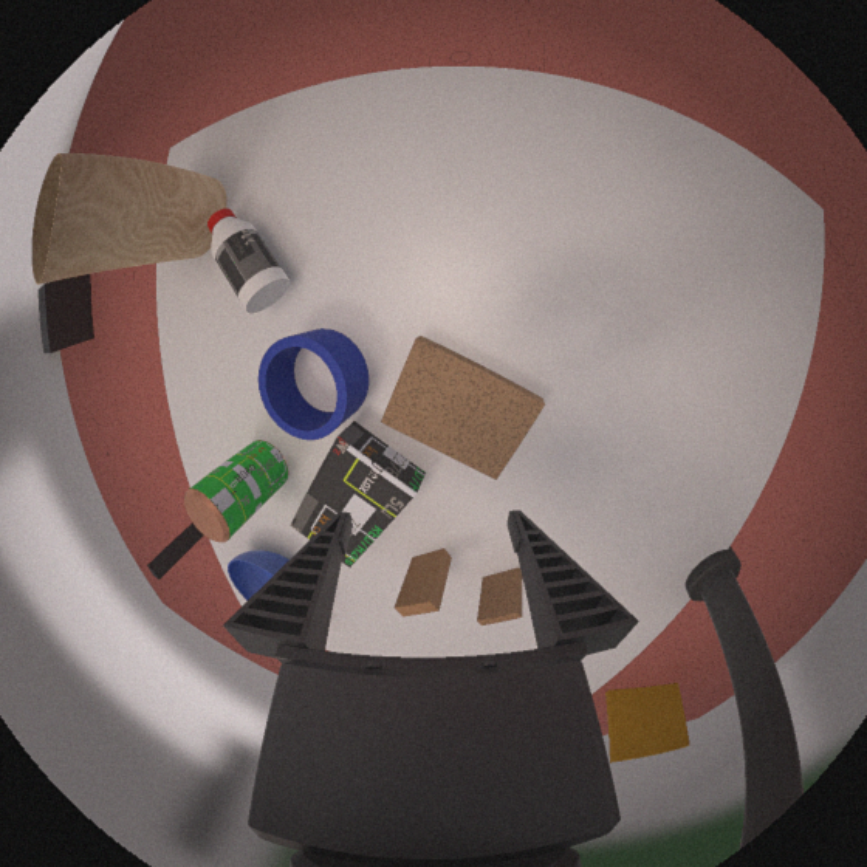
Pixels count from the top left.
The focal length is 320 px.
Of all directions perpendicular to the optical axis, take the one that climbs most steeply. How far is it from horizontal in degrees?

27

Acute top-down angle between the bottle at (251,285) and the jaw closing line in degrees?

55

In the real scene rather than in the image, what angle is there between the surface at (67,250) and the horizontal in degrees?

90

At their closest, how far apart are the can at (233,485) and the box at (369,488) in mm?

36

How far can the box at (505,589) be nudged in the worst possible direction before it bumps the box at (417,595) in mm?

49

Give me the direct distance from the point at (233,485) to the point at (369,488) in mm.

140

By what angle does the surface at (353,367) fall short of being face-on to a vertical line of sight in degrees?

90

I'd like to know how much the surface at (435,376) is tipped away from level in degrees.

0

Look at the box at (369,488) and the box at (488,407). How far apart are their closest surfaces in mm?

26

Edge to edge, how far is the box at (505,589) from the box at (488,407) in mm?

137

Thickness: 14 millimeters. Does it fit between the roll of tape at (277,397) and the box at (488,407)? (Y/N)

Y.

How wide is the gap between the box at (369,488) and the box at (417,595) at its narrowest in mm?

56

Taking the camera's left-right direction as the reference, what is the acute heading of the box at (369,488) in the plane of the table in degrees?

55

